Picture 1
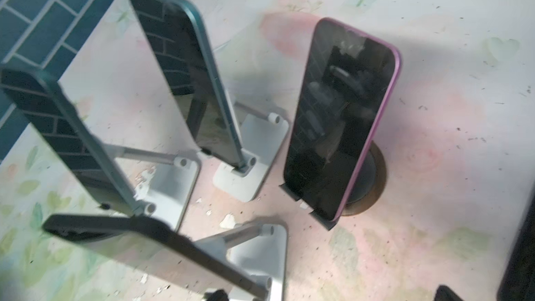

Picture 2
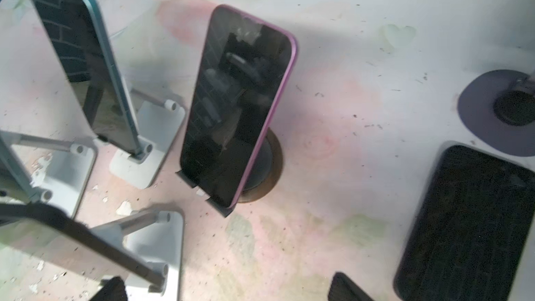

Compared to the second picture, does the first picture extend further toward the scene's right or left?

left

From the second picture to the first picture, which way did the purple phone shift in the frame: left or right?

right

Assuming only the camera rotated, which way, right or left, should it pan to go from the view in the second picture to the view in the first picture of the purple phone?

left

